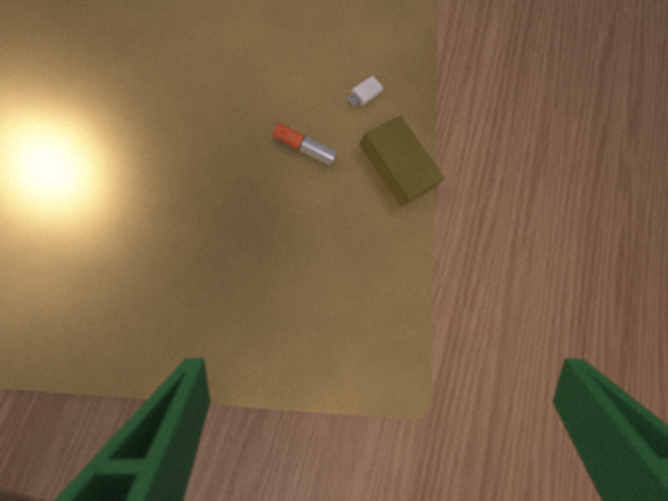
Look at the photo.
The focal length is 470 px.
depth reading for the block near [401, 161]: 0.32 m
the plug near [364, 91] camera depth: 0.34 m
distance from the battery near [304, 144] to the block near [401, 161]: 0.07 m
Euclidean distance the plug near [364, 91] to the point at [178, 287]: 0.19 m
camera-to-point at [133, 403] distance: 0.26 m
